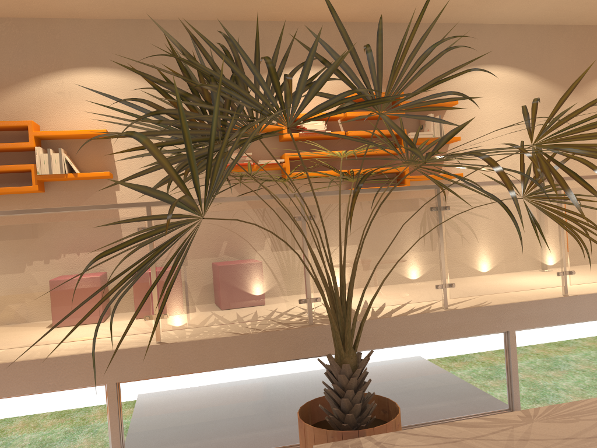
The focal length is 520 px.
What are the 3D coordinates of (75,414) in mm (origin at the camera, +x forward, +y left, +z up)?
(3169, 1367, -1167)

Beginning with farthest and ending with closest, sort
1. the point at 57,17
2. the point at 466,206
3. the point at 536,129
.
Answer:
the point at 536,129 → the point at 57,17 → the point at 466,206

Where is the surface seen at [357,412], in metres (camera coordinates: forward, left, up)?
(2.76, -0.31, -1.00)

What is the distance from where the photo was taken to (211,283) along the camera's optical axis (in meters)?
3.34

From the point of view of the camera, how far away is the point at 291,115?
205 centimetres

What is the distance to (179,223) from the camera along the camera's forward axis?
5.69ft

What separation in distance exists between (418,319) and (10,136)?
3.66m

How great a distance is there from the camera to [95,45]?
14.9 ft

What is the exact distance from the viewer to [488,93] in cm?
537

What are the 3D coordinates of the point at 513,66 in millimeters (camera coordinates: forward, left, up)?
(5433, -2264, 1651)

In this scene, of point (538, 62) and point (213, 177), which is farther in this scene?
point (538, 62)

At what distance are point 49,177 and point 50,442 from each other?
211 cm

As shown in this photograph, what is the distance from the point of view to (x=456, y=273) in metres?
3.71

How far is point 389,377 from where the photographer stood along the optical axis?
11.8 feet

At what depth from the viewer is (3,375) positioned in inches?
120

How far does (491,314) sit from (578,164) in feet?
9.18

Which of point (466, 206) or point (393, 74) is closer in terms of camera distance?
point (393, 74)

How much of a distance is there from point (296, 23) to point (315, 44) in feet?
11.8

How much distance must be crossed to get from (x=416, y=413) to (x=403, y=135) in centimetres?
261

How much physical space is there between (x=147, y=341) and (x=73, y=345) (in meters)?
0.50

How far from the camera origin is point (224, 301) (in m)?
3.36

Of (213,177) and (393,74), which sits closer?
(213,177)

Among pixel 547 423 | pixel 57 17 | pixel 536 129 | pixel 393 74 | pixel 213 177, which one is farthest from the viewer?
pixel 536 129
